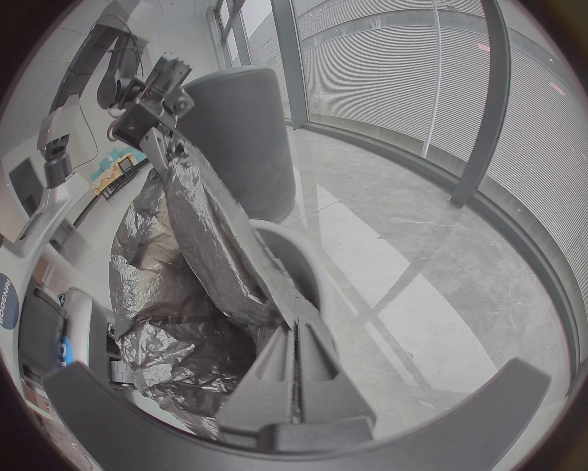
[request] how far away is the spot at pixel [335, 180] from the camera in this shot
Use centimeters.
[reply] 63.1 centimeters.
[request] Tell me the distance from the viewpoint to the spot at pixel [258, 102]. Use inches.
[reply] 10.7 inches.
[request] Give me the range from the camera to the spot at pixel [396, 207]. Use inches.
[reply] 18.8 inches.
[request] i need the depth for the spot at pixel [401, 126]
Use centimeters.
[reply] 60.8 centimeters.
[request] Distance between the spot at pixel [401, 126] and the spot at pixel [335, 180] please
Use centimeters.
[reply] 50.1 centimeters.
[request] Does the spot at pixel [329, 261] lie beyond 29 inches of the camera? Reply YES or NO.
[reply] NO.
